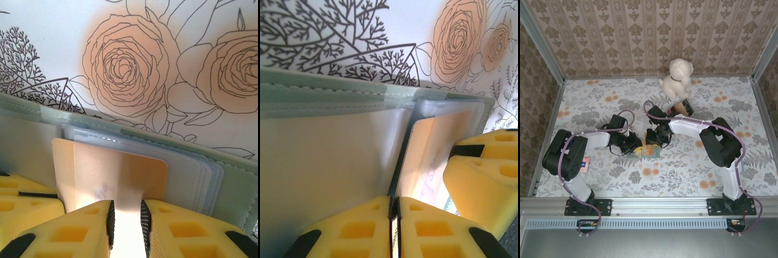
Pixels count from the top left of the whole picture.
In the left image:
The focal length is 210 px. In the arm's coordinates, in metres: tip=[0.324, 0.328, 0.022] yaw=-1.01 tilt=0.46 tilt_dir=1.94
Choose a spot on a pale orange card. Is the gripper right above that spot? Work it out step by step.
Pale orange card: at (115, 167)
Going straight down, the gripper lands at: (131, 206)
Error right in the picture ≈ -0.007 m
Error up in the picture ≈ 0.019 m
Picture right, in the arm's axes = (cos(yaw), sin(yaw)) = (cos(-1.01), sin(-1.01)) = (0.532, -0.847)
Picture up, in the arm's axes = (-sin(yaw), cos(yaw)) = (0.847, 0.532)
Move = error right × picture right + error up × picture up = -0.007 × (0.532, -0.847) + 0.019 × (0.847, 0.532) = (0.012, 0.016) m
Goal = tip + move = (0.324, 0.328) + (0.012, 0.016) = (0.336, 0.344) m
Length of the move = √(0.012² + 0.016²) = 0.02000 m
Lined up (within 0.02 m)? 0.02000 ≥ 0.02, so no
